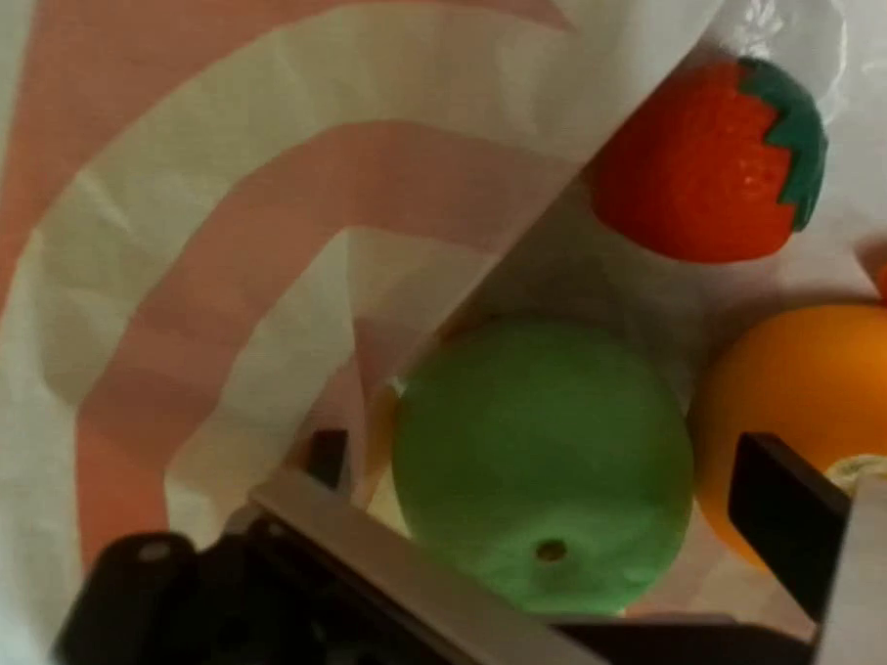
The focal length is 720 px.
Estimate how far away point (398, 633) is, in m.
0.08
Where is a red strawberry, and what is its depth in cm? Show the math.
Position in the image: (699, 167)
Edge pixels: (646, 100), (789, 236)
Apparent size = √((789 − 646)² + (236 − 100)²) = 197 px
Actual size ≈ 4.5 cm
Depth = focal length × actual size / apparent size = 720 × 4.5 / 197 = 16.4 cm
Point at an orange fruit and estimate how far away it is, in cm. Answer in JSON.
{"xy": [865, 410], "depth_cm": 16.7}
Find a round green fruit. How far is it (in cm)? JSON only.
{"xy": [542, 421], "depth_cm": 17.2}
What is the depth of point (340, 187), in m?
0.18
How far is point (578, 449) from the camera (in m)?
0.17
